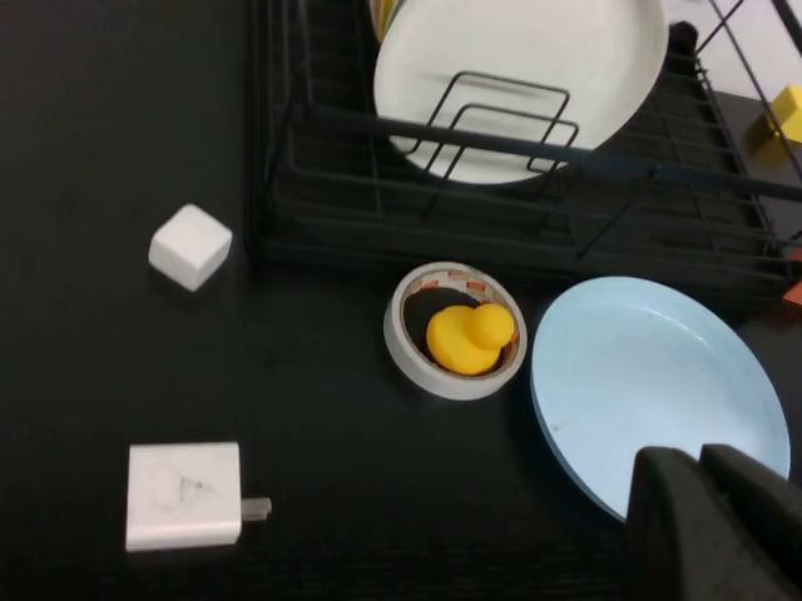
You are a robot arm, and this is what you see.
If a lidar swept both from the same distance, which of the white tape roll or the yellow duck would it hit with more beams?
The white tape roll.

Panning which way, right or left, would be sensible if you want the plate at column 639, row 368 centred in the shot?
Right.

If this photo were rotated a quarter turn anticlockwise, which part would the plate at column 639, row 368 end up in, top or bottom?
Top.

